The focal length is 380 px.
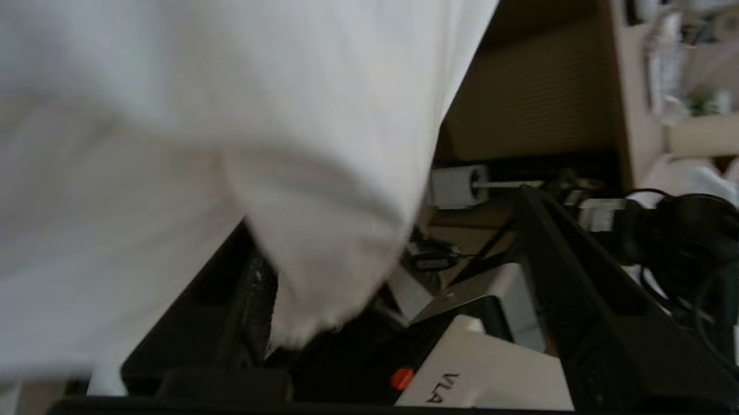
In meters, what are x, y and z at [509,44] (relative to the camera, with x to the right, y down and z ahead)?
(0.273, -0.337, 0.746)

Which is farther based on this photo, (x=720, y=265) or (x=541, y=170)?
(x=541, y=170)

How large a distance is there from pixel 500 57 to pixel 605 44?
0.813 ft

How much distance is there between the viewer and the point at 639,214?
420 millimetres

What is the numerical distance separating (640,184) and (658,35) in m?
0.252

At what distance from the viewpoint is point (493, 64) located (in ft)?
2.563

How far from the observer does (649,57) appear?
0.606 metres

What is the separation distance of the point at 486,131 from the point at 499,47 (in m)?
0.185

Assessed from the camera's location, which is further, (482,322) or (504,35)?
(504,35)

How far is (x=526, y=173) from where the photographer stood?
35.09 inches

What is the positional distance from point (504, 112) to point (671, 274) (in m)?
0.510

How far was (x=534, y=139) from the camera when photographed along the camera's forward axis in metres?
0.809

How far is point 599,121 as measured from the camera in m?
0.694

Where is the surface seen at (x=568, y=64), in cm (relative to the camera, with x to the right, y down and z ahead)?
(36.2, -27.5, 68.9)

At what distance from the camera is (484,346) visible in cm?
30.6

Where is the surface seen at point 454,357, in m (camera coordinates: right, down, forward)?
(0.068, 0.120, 0.311)

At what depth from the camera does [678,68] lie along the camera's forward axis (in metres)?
0.719

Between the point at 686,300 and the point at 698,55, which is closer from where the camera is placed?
the point at 686,300

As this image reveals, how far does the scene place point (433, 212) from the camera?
105.1 cm

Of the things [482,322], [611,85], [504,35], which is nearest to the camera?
[482,322]

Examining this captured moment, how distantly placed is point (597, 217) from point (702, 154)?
449mm

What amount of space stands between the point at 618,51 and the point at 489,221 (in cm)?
47.4

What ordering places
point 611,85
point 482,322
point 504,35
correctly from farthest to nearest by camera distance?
point 504,35, point 611,85, point 482,322
